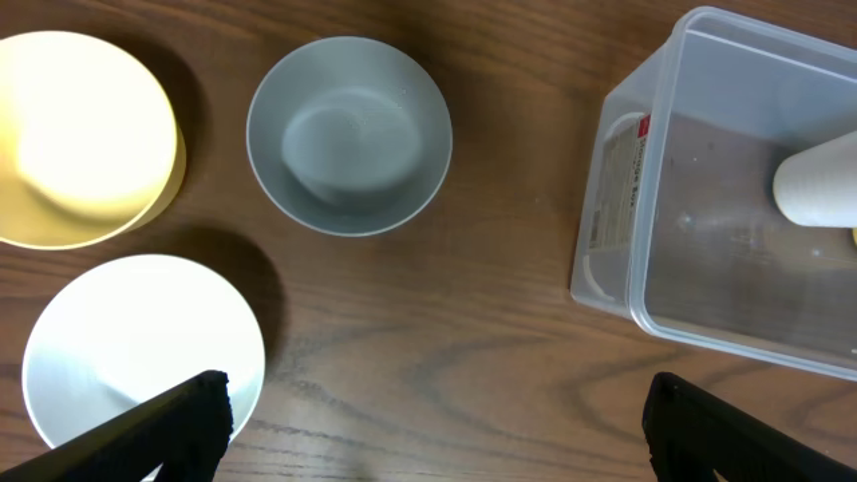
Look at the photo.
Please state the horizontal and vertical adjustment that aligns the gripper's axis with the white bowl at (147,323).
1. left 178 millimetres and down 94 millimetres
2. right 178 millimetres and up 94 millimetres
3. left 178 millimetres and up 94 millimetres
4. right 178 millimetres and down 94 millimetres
1
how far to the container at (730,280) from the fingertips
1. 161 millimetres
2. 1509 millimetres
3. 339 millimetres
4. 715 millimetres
3
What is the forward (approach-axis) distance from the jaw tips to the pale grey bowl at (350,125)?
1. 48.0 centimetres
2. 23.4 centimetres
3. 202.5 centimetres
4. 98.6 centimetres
2
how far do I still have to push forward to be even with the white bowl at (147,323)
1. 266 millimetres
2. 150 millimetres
2
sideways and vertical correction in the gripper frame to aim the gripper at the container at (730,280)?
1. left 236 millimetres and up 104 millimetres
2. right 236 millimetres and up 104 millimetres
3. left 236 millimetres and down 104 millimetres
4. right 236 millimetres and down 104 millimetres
4
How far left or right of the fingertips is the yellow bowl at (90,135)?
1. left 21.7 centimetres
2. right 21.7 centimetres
1
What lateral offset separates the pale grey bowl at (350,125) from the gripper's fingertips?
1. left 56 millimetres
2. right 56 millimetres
1
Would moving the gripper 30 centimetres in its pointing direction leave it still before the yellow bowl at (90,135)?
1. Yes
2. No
2
